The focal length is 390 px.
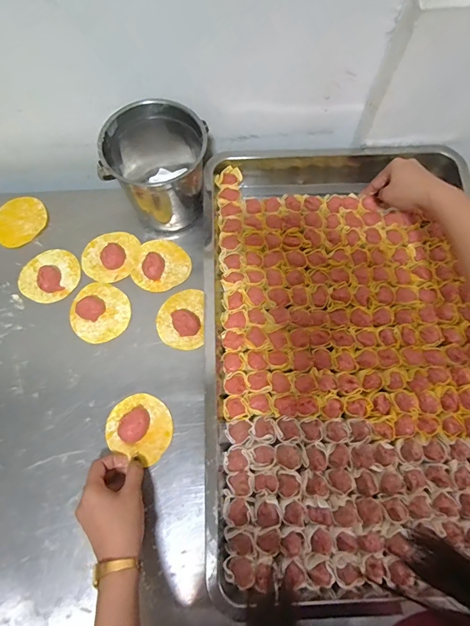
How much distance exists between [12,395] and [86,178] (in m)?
0.351

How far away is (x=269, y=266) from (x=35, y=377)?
345 mm

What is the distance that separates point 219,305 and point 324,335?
5.66 inches

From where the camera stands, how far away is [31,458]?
0.475 metres

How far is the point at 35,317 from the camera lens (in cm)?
54.0

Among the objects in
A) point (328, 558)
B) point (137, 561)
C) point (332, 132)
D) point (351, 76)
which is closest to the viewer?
point (137, 561)

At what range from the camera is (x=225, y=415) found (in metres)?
0.476

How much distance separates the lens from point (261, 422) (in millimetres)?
472

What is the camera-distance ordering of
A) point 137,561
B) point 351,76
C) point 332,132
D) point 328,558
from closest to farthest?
point 137,561 < point 328,558 < point 351,76 < point 332,132

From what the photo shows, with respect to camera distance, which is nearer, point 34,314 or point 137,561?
point 137,561

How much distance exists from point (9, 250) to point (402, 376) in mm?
571

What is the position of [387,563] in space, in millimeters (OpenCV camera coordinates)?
(166, 273, 426)

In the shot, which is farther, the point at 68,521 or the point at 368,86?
the point at 368,86

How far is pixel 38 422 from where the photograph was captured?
1.617ft

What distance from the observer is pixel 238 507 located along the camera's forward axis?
440mm

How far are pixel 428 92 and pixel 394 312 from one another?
11.25 inches

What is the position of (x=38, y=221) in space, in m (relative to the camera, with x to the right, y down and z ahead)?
(-0.296, -0.139, 0.589)

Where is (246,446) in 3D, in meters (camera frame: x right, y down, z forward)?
(0.014, 0.160, 0.468)

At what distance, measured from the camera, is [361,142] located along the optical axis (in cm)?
57.5

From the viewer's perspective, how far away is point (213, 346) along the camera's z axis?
1.587ft

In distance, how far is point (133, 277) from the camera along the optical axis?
0.562m

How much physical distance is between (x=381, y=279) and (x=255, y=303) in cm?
17.5

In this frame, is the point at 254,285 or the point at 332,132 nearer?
the point at 254,285
